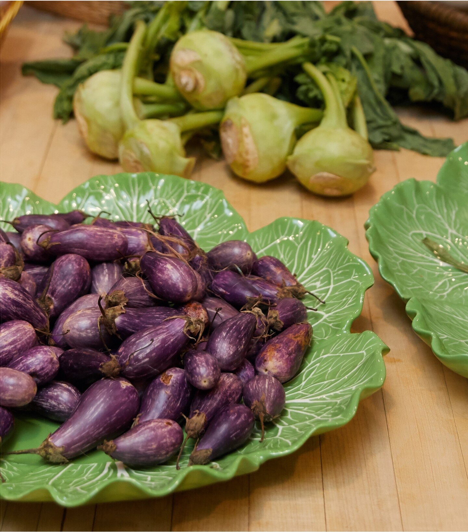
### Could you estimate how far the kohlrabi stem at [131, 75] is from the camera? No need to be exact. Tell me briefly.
The kohlrabi stem at [131, 75] sits 88 cm from the camera.

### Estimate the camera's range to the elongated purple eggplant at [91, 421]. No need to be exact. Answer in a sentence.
The elongated purple eggplant at [91, 421] lies at roughly 57 cm from the camera.

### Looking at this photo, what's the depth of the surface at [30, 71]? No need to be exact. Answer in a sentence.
The z-distance from the camera to the surface at [30, 71] is 102 cm.

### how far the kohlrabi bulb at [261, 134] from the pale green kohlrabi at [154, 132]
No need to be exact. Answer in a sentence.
The actual distance between the kohlrabi bulb at [261, 134] and the pale green kohlrabi at [154, 132] is close to 10 cm.

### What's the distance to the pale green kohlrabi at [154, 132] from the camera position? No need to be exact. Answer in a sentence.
The distance between the lens and the pale green kohlrabi at [154, 132] is 83 cm.

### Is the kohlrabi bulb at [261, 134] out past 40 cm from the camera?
yes

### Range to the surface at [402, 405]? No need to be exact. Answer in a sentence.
Measured from the camera, the surface at [402, 405] is 66 cm away.

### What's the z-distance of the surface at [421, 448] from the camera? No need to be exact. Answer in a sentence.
The estimated depth of the surface at [421, 448] from the camera is 64 cm.

